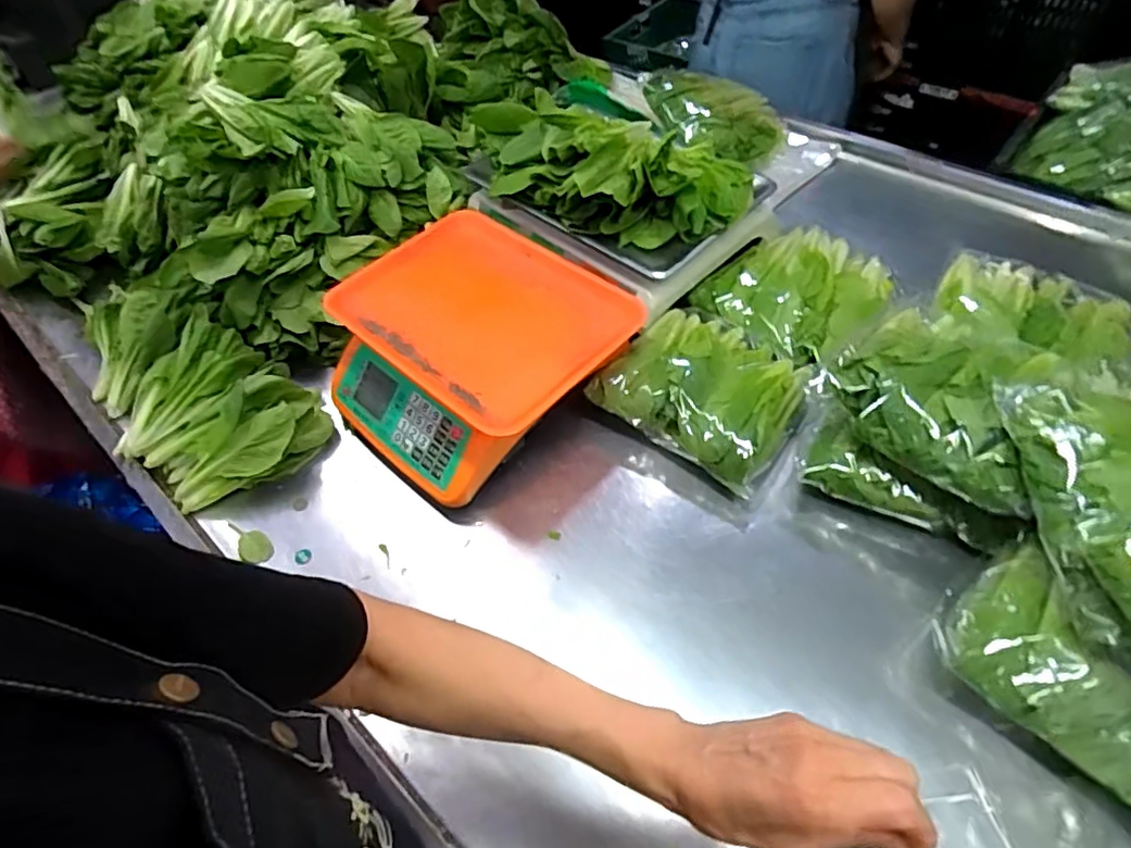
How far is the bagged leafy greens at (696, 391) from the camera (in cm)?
70.2
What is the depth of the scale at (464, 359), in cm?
73.0
